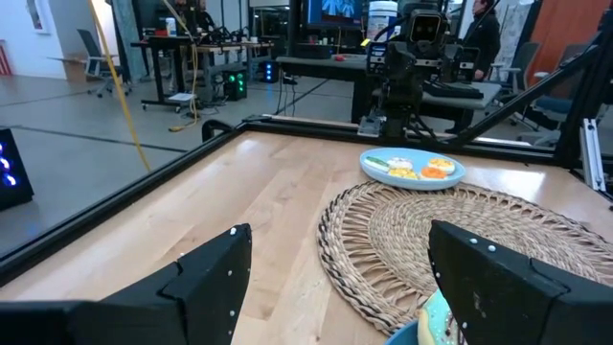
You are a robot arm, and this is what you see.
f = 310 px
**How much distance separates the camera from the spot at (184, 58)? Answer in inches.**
169.1

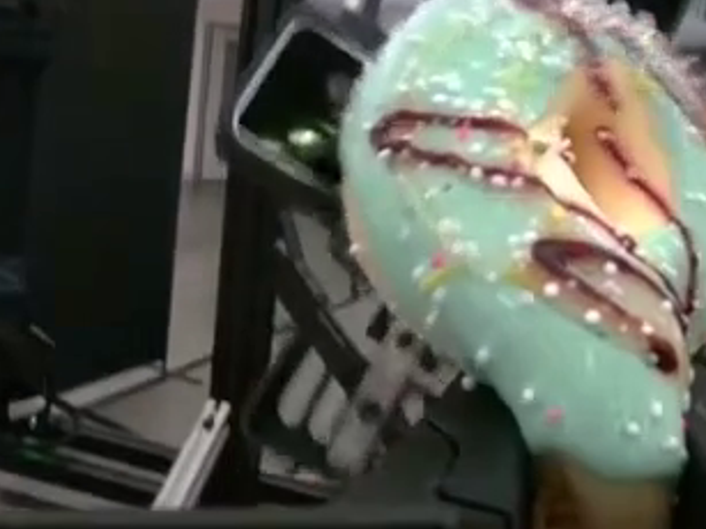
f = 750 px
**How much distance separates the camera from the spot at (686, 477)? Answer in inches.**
2.7

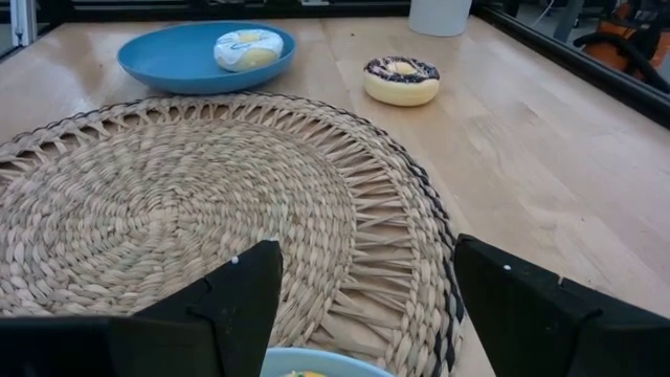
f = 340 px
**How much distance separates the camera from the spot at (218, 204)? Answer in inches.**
9.0

